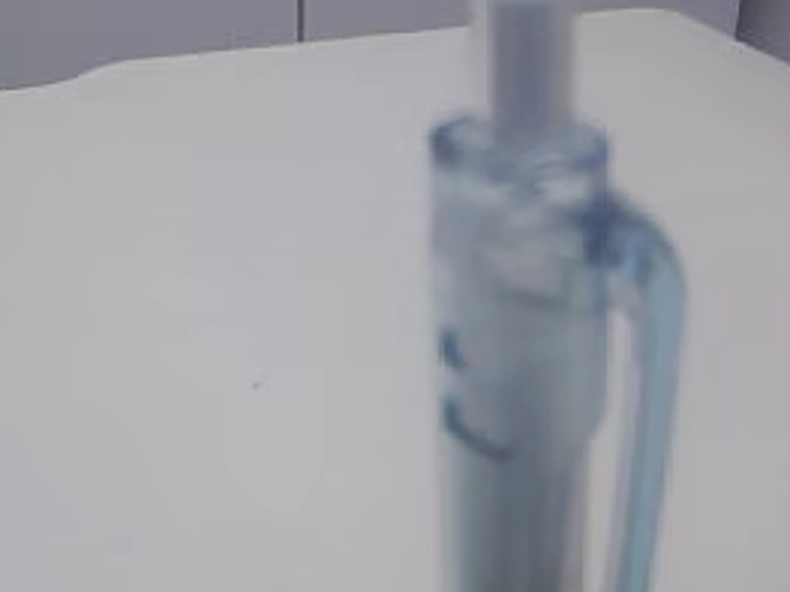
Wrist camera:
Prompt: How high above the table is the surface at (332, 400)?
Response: Relative to the table, the height of the surface at (332, 400) is 0.0 cm.

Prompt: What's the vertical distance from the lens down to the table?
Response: The lens's height over the table is 28.5 cm.

